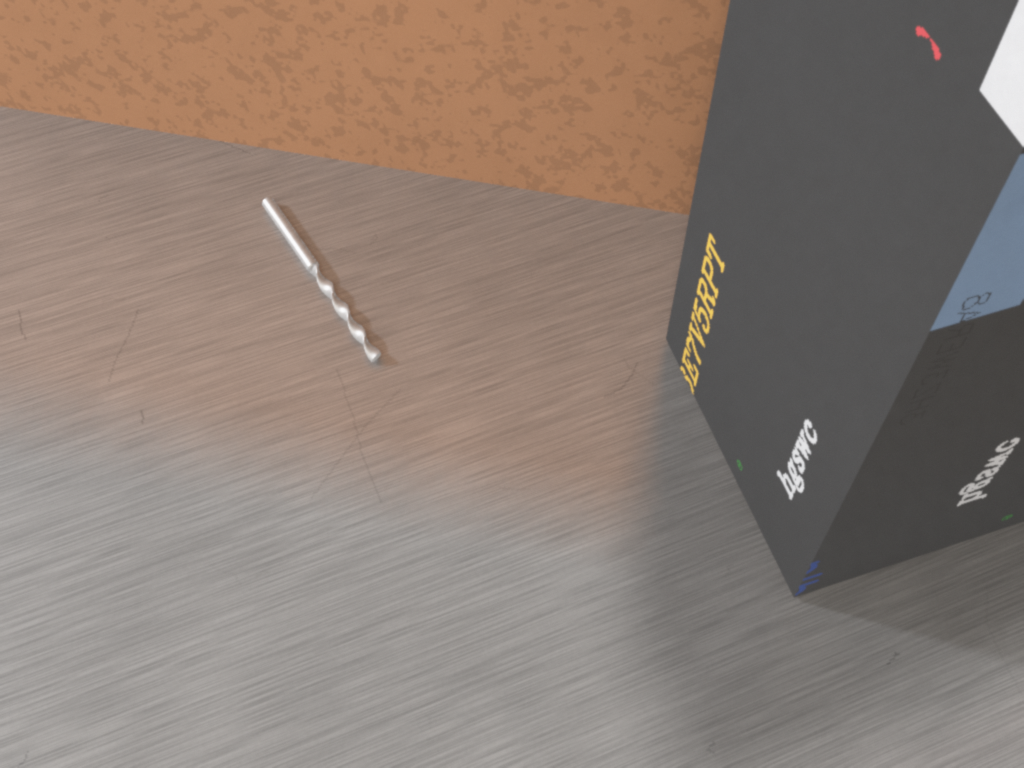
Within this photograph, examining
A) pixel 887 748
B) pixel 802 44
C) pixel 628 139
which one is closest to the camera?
pixel 802 44

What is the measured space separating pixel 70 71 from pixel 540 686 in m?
0.187

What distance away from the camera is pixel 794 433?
0.694 feet

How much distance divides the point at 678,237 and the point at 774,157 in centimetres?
9.6

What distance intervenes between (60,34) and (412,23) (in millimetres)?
89

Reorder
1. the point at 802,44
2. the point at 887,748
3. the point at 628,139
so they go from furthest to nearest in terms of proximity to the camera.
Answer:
the point at 628,139 → the point at 887,748 → the point at 802,44

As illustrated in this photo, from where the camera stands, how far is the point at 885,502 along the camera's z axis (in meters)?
0.207

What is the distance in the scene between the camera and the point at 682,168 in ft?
0.905

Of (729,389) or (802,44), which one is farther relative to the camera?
(729,389)

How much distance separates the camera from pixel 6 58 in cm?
29.2

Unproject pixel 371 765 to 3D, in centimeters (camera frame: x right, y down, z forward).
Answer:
(-2.6, 7.0, 21.8)

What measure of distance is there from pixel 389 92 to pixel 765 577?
5.38 inches

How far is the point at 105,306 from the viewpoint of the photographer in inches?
10.77

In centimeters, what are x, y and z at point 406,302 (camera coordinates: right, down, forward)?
(-2.4, -1.9, 27.4)

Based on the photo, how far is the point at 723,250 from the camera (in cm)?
22.0

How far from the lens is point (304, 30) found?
0.264m

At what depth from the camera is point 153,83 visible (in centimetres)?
28.9

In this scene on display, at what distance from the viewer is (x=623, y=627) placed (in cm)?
23.2

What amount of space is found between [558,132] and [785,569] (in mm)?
111

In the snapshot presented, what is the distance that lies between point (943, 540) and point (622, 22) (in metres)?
0.122

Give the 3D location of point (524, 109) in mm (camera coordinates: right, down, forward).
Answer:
(3, -62, 271)

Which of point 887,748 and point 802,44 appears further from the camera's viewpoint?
point 887,748
